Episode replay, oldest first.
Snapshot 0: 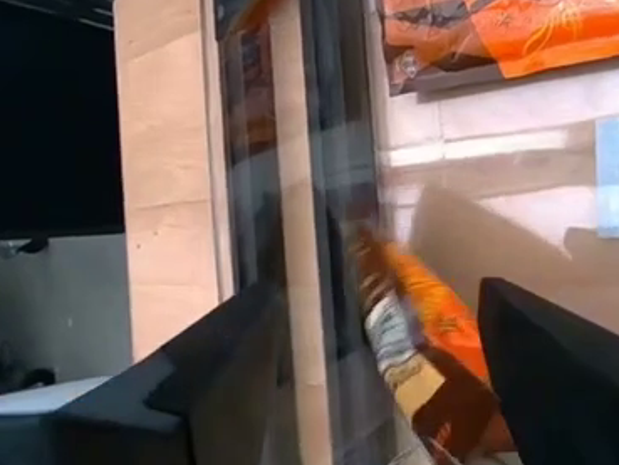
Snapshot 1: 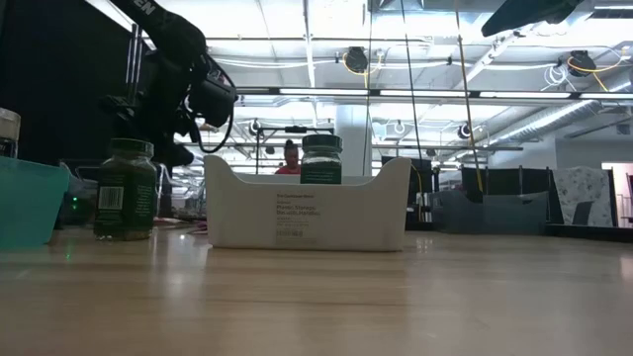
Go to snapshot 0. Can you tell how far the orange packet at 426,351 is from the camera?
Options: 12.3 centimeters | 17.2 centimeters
17.2 centimeters
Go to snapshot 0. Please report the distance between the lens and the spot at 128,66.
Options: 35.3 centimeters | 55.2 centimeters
35.3 centimeters
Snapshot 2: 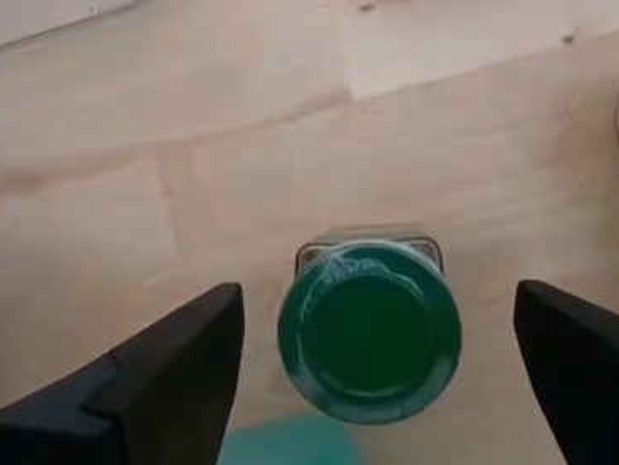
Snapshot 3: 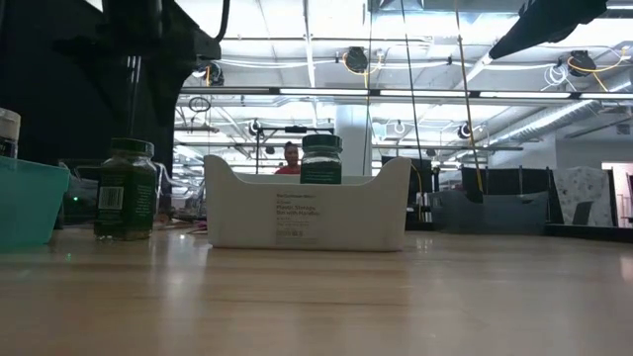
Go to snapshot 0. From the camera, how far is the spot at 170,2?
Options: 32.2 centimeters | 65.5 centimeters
32.2 centimeters
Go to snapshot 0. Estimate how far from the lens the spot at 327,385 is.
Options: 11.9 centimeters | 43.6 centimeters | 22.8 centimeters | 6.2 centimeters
22.8 centimeters
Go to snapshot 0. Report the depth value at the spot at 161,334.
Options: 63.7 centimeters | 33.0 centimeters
33.0 centimeters
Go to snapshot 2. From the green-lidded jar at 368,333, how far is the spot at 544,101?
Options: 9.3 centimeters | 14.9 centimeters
14.9 centimeters
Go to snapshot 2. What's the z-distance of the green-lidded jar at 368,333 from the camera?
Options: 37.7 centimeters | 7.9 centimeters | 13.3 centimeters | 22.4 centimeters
13.3 centimeters
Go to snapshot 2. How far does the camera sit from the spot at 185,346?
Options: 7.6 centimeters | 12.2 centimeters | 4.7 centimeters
7.6 centimeters
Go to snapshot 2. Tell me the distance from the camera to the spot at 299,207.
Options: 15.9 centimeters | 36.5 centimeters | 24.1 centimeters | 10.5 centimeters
24.1 centimeters
